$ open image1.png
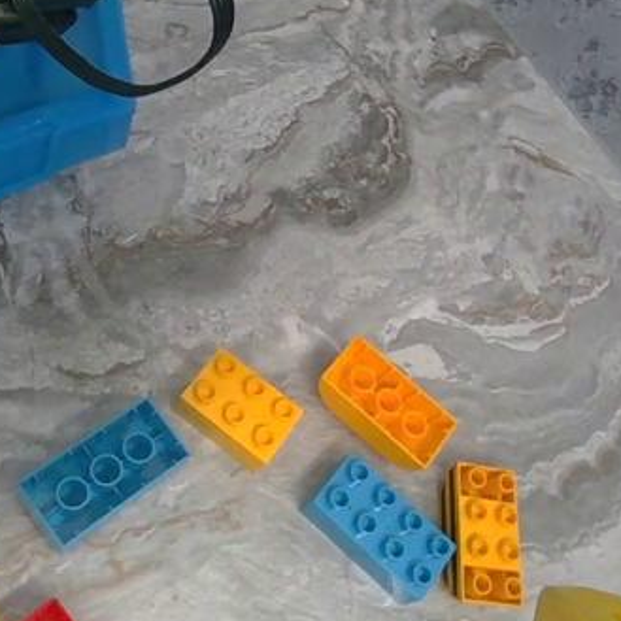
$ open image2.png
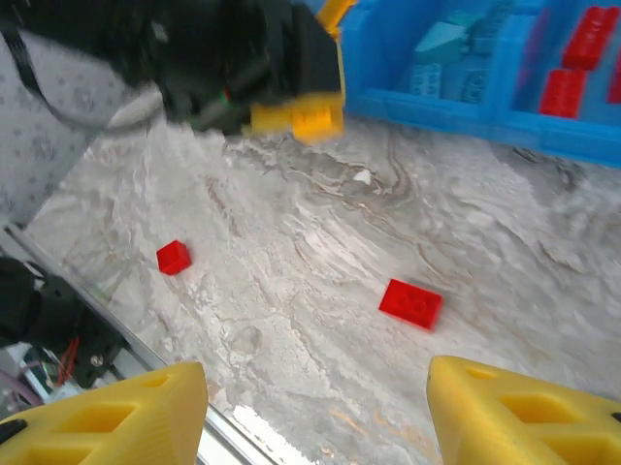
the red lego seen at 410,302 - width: 3.2 cm
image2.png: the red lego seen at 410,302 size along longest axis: 5.0 cm
